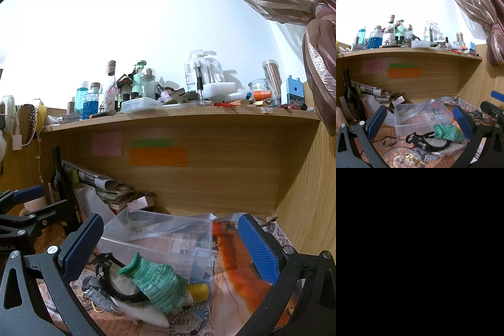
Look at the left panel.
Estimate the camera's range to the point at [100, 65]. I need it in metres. 0.551 m
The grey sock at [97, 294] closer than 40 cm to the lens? yes
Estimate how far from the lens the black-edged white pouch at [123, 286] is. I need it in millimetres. 198 mm
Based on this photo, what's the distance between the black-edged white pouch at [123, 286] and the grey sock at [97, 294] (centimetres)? 8.0 cm
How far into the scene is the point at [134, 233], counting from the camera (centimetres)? 45.7 cm
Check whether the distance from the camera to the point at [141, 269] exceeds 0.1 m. yes
